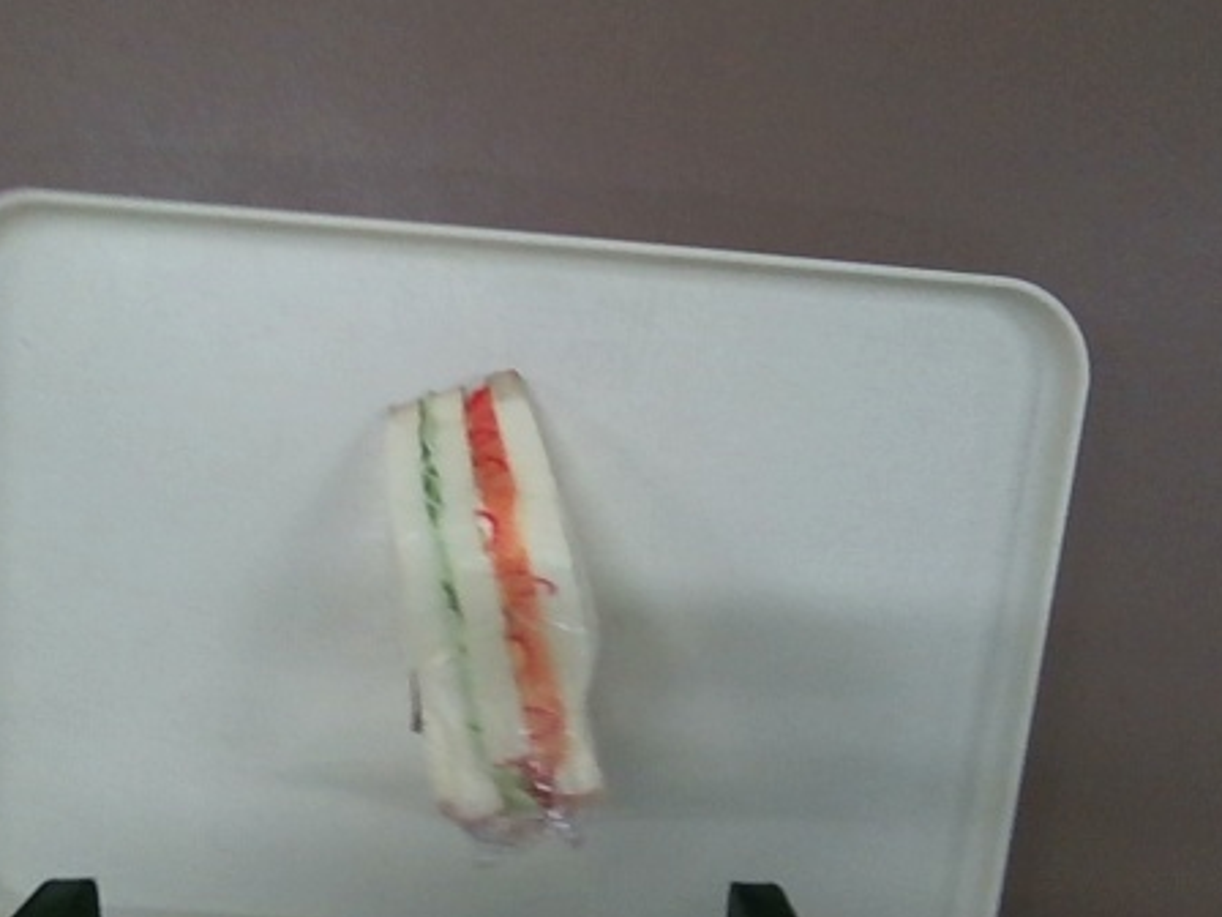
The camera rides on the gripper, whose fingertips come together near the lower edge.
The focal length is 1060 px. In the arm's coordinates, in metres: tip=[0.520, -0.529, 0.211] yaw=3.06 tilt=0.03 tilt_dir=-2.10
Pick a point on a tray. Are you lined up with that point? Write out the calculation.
Tray: pixel (113, 438)
Where the gripper would land: (449, 677)
Gap right in the picture ≈ -0.115 m
Gap up in the picture ≈ 0.066 m
Picture right, in the arm's axes = (cos(yaw), sin(yaw)) = (cos(3.06), sin(3.06)) = (-0.997, 0.082)
Picture up, in the arm's axes = (-sin(yaw), cos(yaw)) = (-0.082, -0.997)
Move = gap right * picture right + gap up * picture up = -0.115 * (-0.997, 0.082) + 0.066 * (-0.082, -0.997) = (0.109, -0.075) m
Goal = tip + move = (0.520, -0.529) + (0.109, -0.075) = (0.629, -0.604) m
Distance to move = sqrt(0.109^2 + (-0.075)^2) = 0.132 m
Lined up (within 0.02 m)? 0.132 >= 0.02, so no
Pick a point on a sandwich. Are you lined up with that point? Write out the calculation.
Sandwich: pixel (497, 615)
Where the gripper would land: (449, 677)
Gap right in the picture ≈ 0.014 m
Gap up in the picture ≈ 0.016 m
Picture right, in the arm's axes = (cos(yaw), sin(yaw)) = (cos(3.06), sin(3.06)) = (-0.997, 0.082)
Picture up, in the arm's axes = (-sin(yaw), cos(yaw)) = (-0.082, -0.997)
Move = gap right * picture right + gap up * picture up = 0.014 * (-0.997, 0.082) + 0.016 * (-0.082, -0.997) = (-0.015, -0.015) m
Goal = tip + move = (0.520, -0.529) + (-0.015, -0.015) = (0.505, -0.544) m
Distance to move = sqrt((-0.015)^2 + (-0.015)^2) = 0.021 m
Lined up (within 0.02 m)? 0.021 >= 0.02, so no
